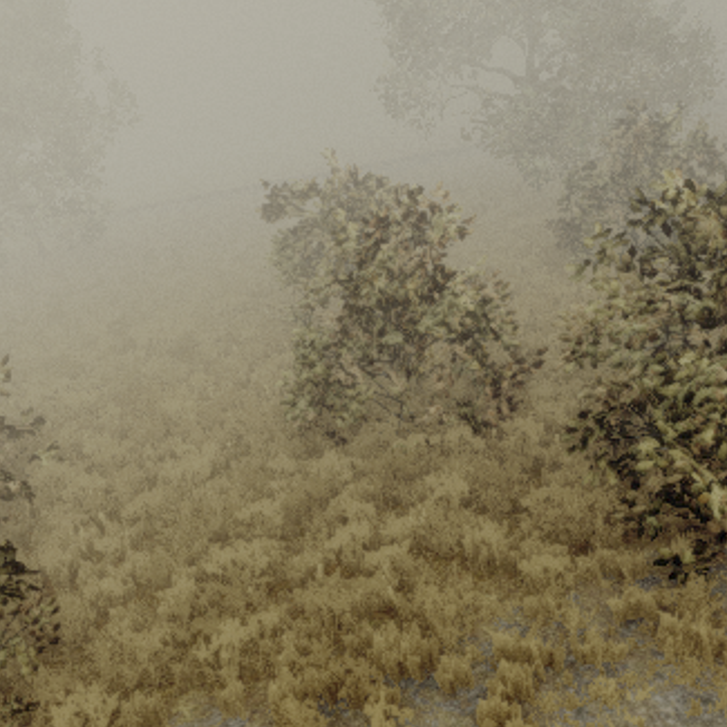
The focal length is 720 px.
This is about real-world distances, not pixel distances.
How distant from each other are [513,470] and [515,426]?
145 centimetres

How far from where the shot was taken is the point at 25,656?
631 cm

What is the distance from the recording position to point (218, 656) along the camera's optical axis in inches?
253

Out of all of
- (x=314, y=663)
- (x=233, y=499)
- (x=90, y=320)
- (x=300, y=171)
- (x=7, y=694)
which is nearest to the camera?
(x=314, y=663)

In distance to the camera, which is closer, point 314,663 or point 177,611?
point 314,663

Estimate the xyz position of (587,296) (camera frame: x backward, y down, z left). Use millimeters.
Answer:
(-15030, -1259, -4395)

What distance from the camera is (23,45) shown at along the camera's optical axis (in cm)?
2787

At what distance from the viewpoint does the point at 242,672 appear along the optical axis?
6475 millimetres

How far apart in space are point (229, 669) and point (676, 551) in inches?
170

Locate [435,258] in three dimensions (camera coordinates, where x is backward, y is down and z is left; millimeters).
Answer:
(-9890, -1357, -908)

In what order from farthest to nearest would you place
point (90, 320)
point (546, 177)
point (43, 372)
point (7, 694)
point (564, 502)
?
1. point (546, 177)
2. point (90, 320)
3. point (43, 372)
4. point (564, 502)
5. point (7, 694)

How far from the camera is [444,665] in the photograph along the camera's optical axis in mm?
5969

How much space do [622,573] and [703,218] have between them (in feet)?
11.1

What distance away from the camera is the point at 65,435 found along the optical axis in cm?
1142

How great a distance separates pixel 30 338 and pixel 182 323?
4433 millimetres

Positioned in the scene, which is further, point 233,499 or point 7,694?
point 233,499

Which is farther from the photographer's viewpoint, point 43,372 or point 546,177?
point 546,177

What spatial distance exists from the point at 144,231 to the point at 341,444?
2687 cm

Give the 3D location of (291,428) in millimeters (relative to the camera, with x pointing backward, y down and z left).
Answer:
(-10692, 1013, 1113)

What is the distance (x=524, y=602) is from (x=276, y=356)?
339 inches

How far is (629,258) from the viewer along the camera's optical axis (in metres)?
7.71
